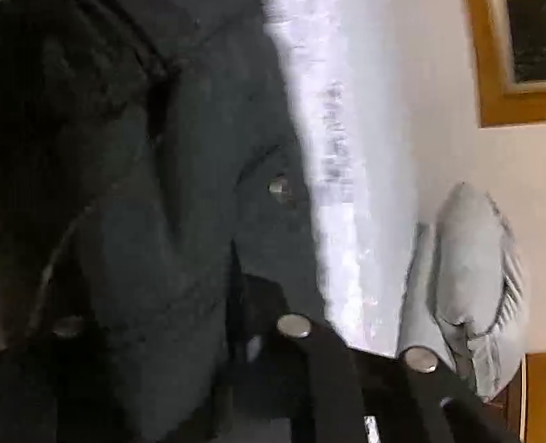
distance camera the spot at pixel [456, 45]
1.86 m, roughly.
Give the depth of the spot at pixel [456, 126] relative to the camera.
The spot at pixel [456, 126] sits about 2.09 m away.
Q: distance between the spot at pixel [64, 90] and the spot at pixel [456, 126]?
Straight line: 2.31 m.
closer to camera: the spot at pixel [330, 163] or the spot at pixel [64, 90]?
That's the spot at pixel [64, 90].
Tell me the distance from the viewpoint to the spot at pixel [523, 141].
It's roughly 2.00 m from the lens.
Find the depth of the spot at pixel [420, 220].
About 1.72 m from the camera.
